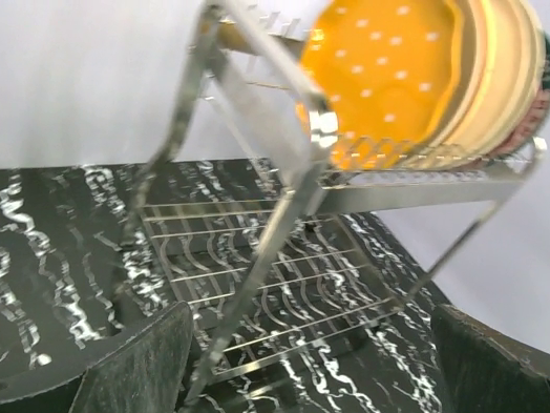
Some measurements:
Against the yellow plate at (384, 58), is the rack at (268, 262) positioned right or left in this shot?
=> Left.
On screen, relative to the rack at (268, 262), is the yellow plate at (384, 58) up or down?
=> Up.
